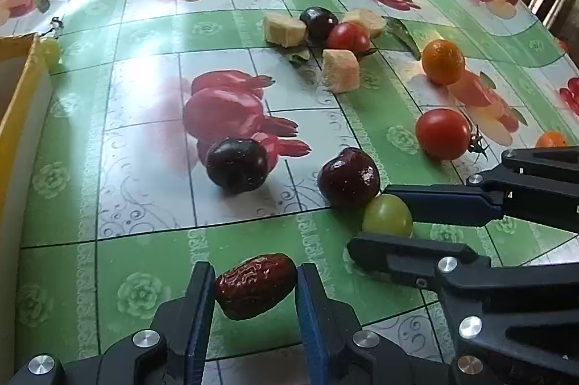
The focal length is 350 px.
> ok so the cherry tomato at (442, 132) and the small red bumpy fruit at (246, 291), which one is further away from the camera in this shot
The cherry tomato.
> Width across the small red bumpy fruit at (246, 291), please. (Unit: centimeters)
2 centimeters.
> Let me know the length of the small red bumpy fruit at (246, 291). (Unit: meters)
0.03 meters.
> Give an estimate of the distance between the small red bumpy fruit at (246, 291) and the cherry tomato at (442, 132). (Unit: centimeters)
15 centimeters.
